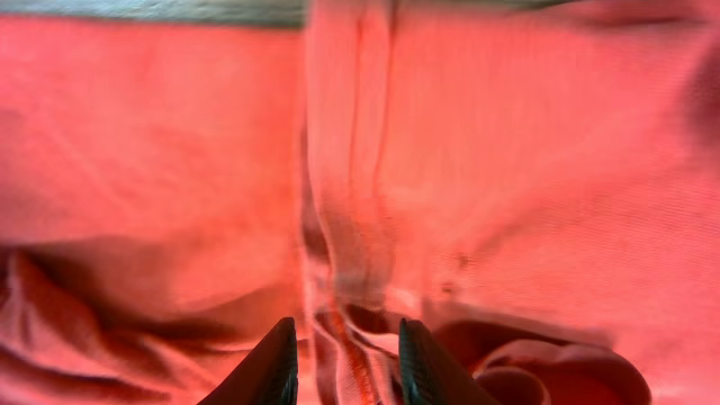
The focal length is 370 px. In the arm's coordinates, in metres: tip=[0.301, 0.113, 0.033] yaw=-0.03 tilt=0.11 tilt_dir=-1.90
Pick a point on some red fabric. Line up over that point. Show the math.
Red fabric: pixel (511, 155)
Where the gripper would land: (358, 291)
Offset right in the image: about 0.039 m
Offset up in the image: about 0.041 m
Image right, in the arm's axes = (cos(yaw), sin(yaw)) = (cos(-0.03), sin(-0.03)) = (1.000, -0.030)
Image up, in the arm's axes = (-sin(yaw), cos(yaw)) = (0.030, 1.000)
Move = offset right * image right + offset up * image up = 0.039 * (1.000, -0.030) + 0.041 * (0.030, 1.000) = (0.040, 0.040) m
New position = tip + move = (0.301, 0.113) + (0.040, 0.040) = (0.341, 0.153) m
Distance to move = sqrt(0.040^2 + 0.040^2) = 0.057 m
Lined up to begin with (within 0.02 m)? 0.057 >= 0.02, so no
